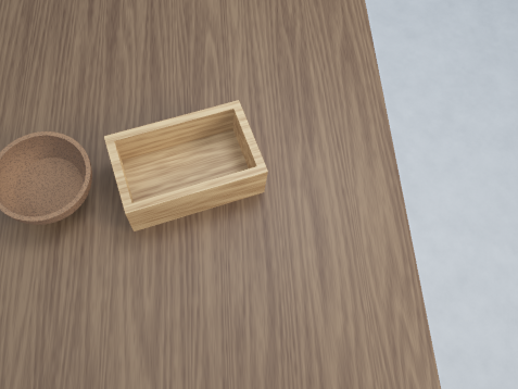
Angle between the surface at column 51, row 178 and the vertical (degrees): 90
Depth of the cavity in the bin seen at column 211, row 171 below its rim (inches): 1.3
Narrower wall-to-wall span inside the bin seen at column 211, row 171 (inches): 2.3
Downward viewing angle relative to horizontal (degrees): 65
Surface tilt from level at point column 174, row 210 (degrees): 90
